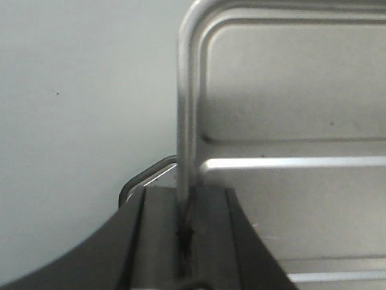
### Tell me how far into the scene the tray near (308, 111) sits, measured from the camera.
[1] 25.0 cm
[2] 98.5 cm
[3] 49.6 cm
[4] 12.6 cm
[4]

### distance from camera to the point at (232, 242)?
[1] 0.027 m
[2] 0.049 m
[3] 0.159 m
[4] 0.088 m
[4]

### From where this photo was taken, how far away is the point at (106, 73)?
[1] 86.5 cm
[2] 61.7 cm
[1]

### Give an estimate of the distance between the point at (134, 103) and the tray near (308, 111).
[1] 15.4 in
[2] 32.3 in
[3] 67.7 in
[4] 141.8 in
[2]

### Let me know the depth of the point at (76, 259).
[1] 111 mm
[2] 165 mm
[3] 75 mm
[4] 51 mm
[3]

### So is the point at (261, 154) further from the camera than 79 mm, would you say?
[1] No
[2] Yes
[2]

